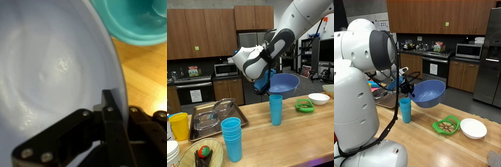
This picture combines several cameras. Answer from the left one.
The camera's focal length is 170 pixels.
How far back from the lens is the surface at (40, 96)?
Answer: 256 millimetres
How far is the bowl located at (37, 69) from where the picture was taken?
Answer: 249 millimetres
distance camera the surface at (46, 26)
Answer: 214 millimetres
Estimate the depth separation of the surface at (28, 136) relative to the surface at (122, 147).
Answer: 173 millimetres
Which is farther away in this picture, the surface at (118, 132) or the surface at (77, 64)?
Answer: The surface at (77, 64)
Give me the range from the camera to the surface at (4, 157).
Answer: 232 millimetres
